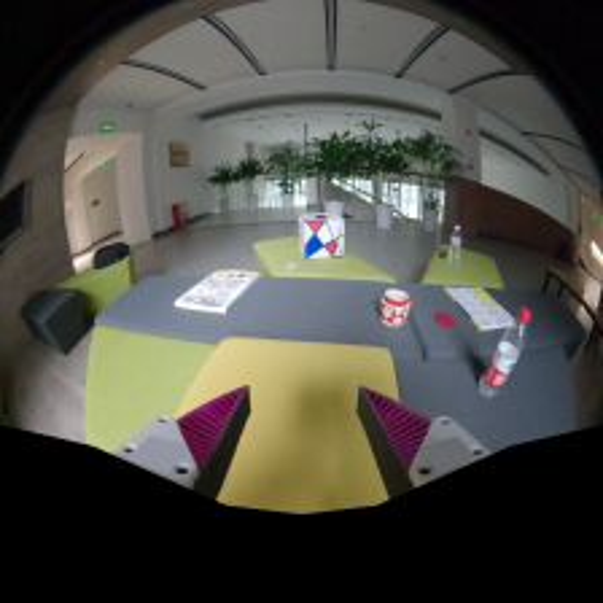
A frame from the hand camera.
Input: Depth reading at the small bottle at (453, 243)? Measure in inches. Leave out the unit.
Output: 45.0
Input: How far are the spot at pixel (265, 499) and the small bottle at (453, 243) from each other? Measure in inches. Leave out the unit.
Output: 56.9
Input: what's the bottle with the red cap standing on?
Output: it's standing on the grey padded seating.
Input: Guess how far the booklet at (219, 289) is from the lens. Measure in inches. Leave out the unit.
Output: 36.1
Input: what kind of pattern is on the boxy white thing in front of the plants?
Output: it has a geometric pattern of colored shapes, including red and blue ones, on white.
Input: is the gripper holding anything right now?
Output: no, the gripper is open and there's nothing between its fingers.
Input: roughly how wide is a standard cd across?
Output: about 12 cm
